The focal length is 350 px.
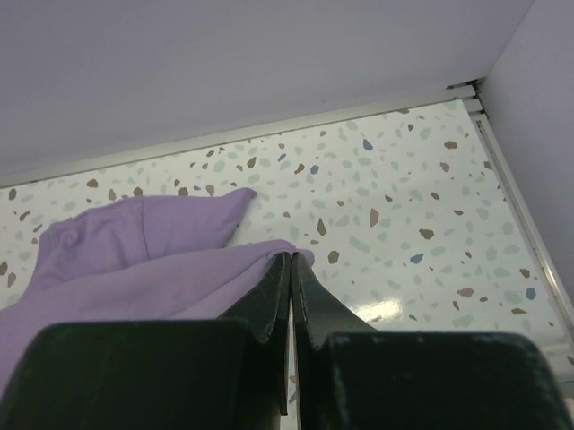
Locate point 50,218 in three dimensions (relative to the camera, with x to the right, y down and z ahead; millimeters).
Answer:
(-365, -4, 523)

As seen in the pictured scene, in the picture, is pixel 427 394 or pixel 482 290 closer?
pixel 427 394

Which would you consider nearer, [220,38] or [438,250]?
[220,38]

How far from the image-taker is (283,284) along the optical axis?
0.357ft

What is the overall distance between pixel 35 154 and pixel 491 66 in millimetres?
727

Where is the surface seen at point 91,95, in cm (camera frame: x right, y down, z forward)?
(-26.4, -16.3, 45.5)

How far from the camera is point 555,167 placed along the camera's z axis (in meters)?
0.466

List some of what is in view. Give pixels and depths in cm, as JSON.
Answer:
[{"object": "fabric", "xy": [152, 270], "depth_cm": 46.1}]

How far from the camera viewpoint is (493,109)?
0.565m

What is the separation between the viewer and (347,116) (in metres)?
0.554

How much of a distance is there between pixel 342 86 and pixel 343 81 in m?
0.011

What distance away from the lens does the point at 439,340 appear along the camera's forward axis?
0.033 m

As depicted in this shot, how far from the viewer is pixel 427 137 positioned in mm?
532

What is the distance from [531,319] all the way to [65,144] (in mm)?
692

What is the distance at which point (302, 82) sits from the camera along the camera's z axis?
1.669 ft

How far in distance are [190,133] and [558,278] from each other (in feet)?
1.845

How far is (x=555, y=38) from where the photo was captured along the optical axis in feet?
1.411

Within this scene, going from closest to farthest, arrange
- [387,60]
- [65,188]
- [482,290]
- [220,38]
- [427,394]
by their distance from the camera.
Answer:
[427,394]
[220,38]
[482,290]
[387,60]
[65,188]
